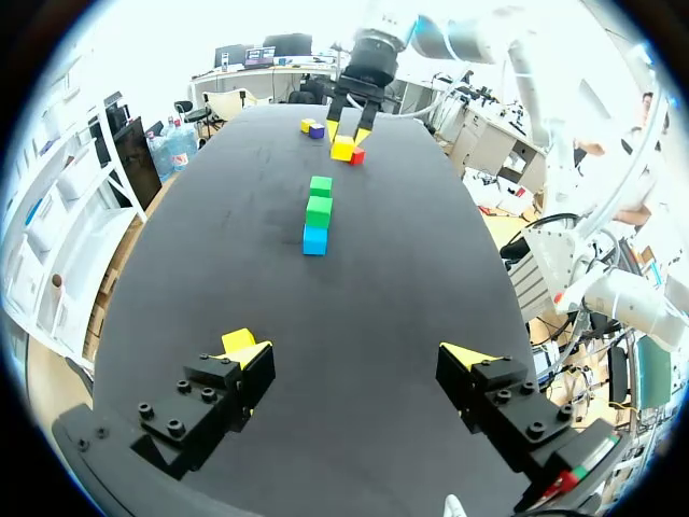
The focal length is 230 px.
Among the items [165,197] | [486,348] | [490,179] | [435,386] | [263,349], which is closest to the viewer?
[263,349]

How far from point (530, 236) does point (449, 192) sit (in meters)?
0.322

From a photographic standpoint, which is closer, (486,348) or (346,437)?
(346,437)

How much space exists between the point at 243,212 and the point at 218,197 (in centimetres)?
7.7

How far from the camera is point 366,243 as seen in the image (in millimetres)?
336

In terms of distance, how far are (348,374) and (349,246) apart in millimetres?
178

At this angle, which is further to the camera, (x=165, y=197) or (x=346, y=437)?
(x=165, y=197)

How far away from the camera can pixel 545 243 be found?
46.9cm

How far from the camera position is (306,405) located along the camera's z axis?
200 mm

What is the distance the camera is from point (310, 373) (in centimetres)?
22.2

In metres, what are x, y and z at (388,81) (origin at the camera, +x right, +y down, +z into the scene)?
(0.047, -0.259, 0.242)

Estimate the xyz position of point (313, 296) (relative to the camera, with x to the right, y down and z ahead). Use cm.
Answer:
(-5.0, 4.1, 27.5)

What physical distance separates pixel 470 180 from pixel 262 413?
6.661 feet

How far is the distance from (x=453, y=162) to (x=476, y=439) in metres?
2.307

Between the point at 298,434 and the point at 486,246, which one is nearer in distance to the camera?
the point at 298,434

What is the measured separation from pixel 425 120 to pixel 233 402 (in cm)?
307.4

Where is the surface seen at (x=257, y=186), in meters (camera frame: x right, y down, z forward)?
(-0.178, -0.142, 0.374)

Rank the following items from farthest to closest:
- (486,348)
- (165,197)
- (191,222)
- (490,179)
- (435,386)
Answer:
(490,179)
(165,197)
(191,222)
(486,348)
(435,386)

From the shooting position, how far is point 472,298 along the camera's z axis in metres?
0.311

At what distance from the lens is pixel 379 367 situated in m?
0.237

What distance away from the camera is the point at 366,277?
0.304m

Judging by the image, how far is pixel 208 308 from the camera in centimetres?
23.7

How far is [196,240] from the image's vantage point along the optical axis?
11.35 inches
